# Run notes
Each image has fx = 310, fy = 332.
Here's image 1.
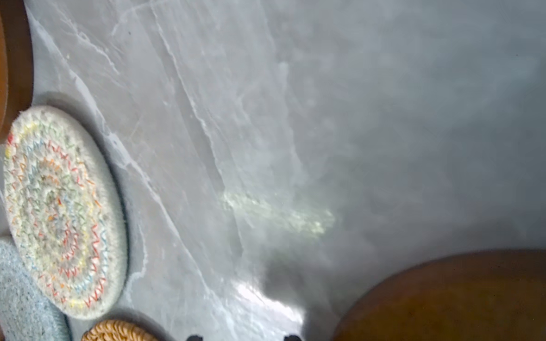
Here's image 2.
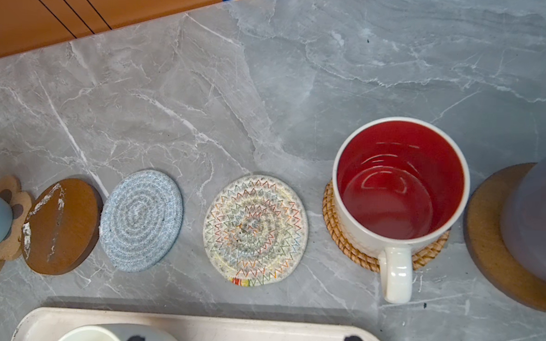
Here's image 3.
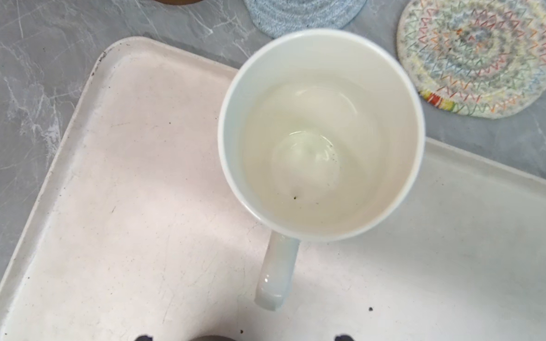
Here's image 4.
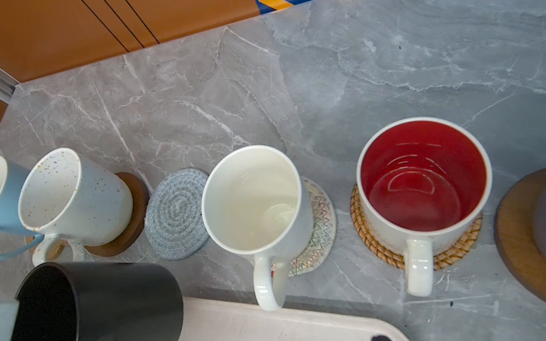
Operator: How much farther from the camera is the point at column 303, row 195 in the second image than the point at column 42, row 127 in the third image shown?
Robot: 7.2 cm
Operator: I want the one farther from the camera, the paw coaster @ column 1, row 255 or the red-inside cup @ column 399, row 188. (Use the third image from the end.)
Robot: The paw coaster
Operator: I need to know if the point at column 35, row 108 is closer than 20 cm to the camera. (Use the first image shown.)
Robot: Yes
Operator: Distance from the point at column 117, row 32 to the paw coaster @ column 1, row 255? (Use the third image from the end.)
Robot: 33.6 cm
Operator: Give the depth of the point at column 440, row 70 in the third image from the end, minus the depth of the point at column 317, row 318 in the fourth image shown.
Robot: 5.3 cm
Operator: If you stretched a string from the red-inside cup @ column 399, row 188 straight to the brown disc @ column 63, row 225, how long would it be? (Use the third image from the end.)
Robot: 36.9 cm
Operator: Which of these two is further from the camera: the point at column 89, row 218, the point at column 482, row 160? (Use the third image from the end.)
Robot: The point at column 89, row 218
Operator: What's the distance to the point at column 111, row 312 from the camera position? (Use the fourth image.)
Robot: 20.3 cm
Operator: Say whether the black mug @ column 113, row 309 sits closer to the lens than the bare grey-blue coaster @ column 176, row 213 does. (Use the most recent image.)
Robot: Yes
